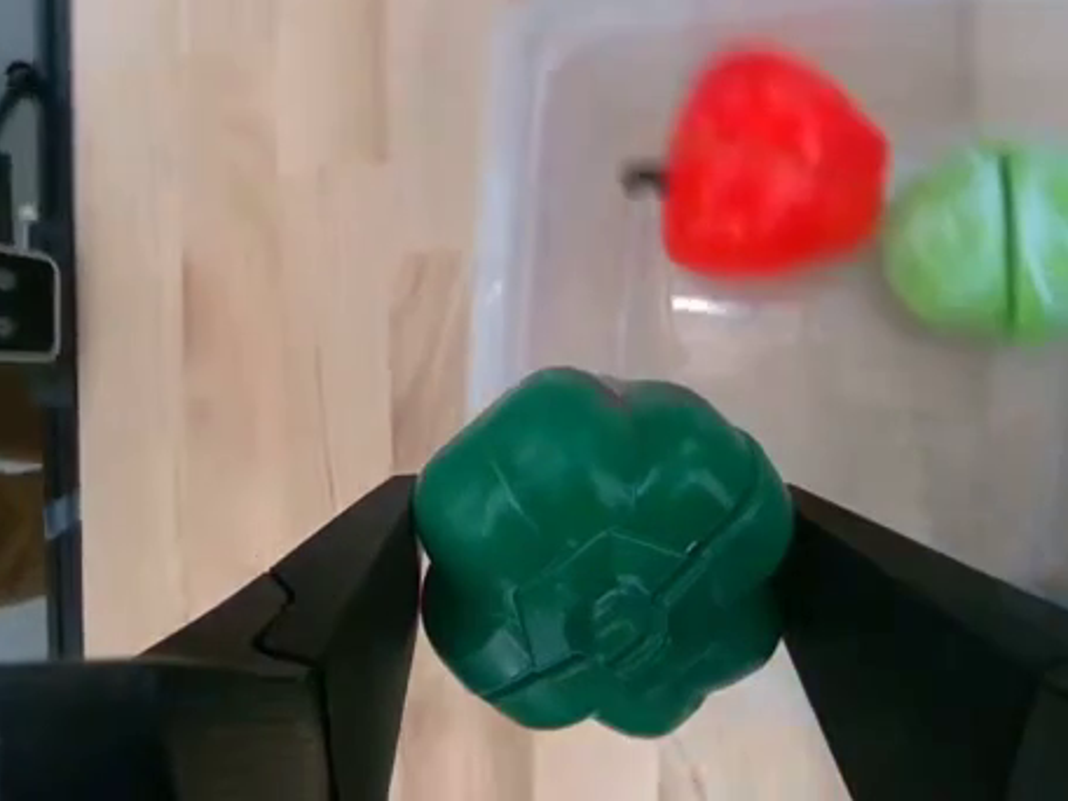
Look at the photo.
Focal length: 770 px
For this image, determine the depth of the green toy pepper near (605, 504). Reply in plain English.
Maybe 8.6 centimeters.
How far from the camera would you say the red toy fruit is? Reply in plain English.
Looks like 17.8 centimeters.
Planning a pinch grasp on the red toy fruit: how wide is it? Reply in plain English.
5.4 centimeters, roughly.
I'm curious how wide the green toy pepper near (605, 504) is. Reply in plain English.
Maybe 4.2 centimeters.
